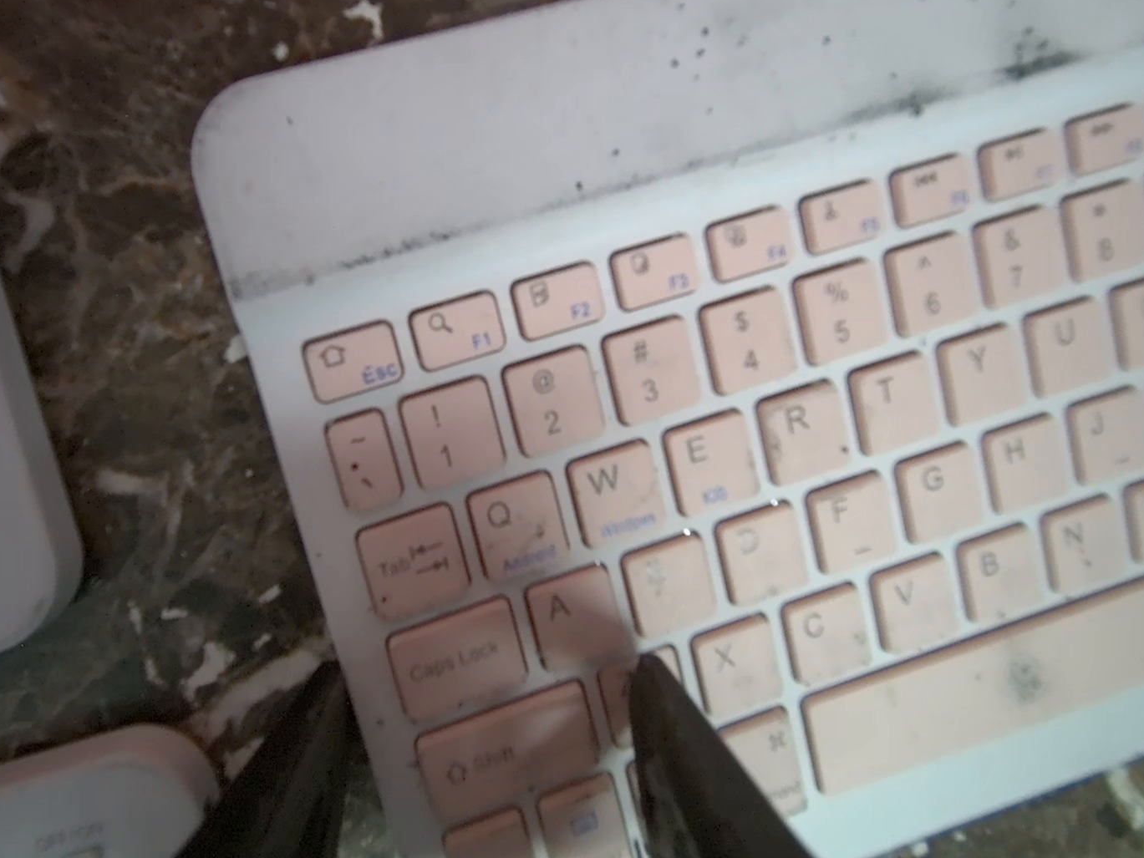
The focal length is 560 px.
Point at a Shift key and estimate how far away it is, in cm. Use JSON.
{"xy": [525, 747], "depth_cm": 9.1}
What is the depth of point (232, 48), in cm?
8.8
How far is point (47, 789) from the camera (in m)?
0.088
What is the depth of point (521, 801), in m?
0.092
